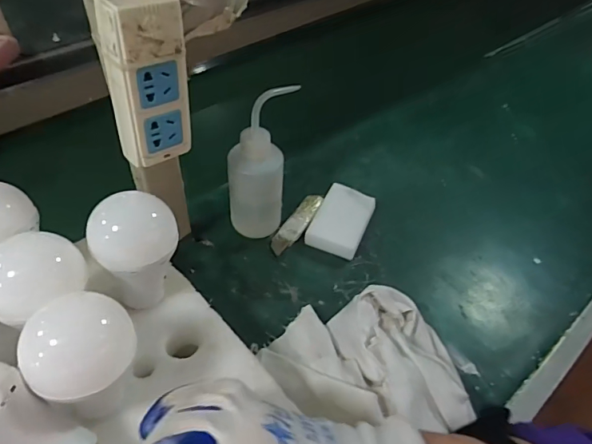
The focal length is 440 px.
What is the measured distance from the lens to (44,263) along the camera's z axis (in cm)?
30.9

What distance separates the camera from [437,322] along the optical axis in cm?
48.3

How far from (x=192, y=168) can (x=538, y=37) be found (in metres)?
0.89

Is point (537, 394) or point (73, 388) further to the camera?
point (537, 394)

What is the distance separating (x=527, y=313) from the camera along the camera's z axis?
49.7 cm

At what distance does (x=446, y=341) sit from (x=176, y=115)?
35.1 cm

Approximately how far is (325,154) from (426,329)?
33.4 cm

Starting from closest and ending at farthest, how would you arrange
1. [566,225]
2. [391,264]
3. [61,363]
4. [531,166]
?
[61,363] → [391,264] → [566,225] → [531,166]

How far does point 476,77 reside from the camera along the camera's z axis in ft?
2.88

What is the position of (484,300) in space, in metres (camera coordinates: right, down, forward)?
(0.217, 0.090, 0.512)

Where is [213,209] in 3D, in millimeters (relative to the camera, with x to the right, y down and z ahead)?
(-106, -16, 573)

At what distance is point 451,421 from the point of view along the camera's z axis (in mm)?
369

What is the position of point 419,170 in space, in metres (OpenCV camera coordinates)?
(0.188, -0.078, 0.674)

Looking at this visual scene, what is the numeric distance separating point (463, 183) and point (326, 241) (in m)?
0.25

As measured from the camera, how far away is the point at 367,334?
1.368 feet

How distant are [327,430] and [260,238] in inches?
12.86

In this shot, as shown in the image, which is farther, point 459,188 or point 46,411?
point 459,188

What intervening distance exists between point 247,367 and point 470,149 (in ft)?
1.85

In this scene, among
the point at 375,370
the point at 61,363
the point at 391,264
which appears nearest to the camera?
the point at 61,363

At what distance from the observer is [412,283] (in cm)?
52.0

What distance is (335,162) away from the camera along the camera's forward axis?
656 mm

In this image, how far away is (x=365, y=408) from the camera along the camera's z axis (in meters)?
0.36

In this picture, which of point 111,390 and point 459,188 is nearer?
point 111,390
